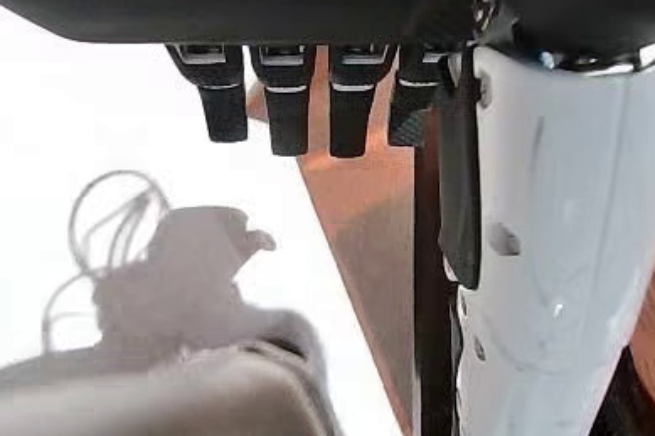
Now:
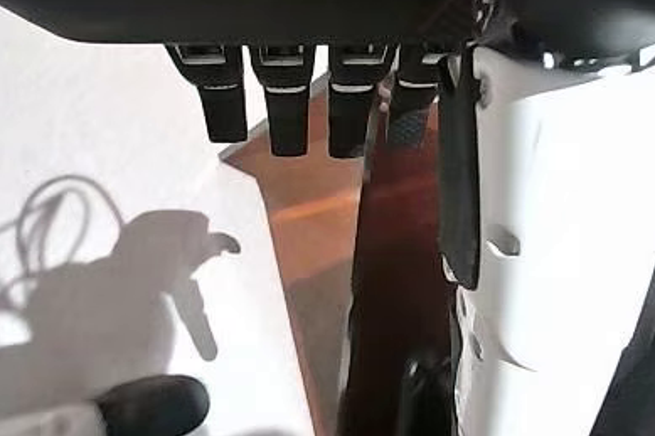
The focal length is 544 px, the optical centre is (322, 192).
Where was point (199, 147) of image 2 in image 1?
hidden
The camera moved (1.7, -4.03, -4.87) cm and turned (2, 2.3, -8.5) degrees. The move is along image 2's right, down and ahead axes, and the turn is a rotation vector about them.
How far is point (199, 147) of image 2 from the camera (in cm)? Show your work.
Match in image 1: hidden, so can't triangulate
Depth by eye ~ 69.2 cm
